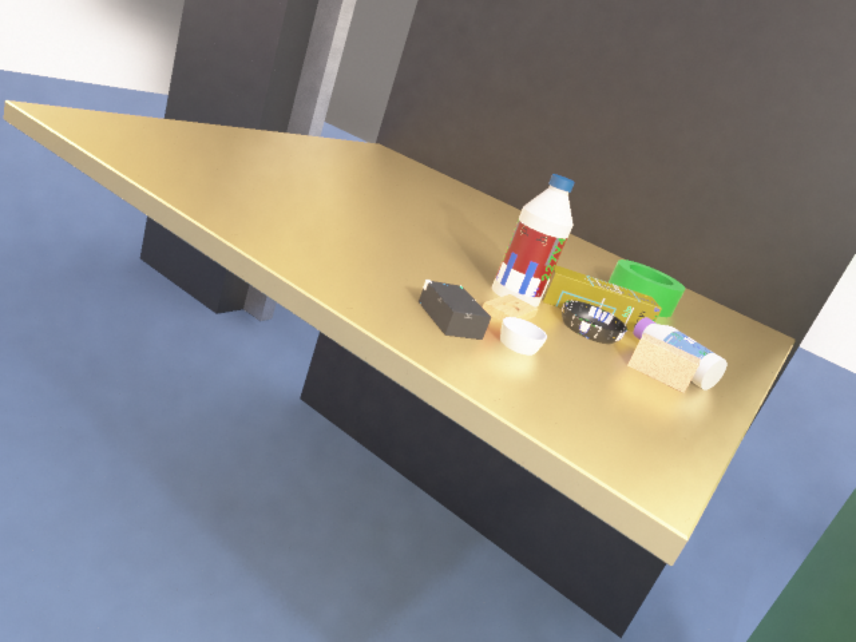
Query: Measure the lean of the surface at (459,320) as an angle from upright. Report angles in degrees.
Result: 2 deg
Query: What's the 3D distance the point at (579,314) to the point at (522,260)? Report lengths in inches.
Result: 4.8 inches
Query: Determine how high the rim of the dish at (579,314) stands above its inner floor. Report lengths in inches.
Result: 0.8 inches
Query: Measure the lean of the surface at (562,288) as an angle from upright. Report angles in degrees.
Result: 0 deg
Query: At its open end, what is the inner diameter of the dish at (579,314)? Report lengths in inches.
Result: 3.2 inches
